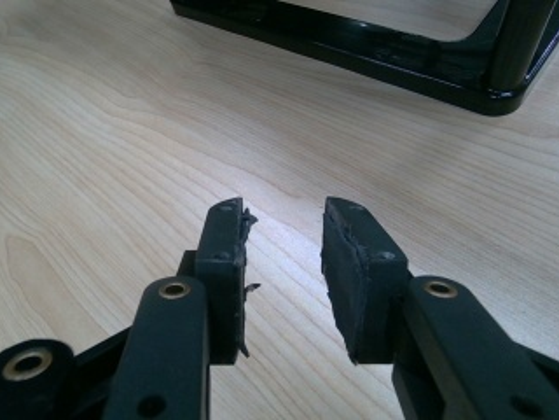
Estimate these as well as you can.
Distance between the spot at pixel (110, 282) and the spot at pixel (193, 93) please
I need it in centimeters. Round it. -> About 14 cm
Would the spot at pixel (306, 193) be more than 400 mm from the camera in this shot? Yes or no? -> No
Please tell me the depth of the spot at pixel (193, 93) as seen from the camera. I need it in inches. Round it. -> About 10 in
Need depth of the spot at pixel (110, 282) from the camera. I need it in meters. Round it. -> About 0.20 m
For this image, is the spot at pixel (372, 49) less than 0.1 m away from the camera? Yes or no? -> No
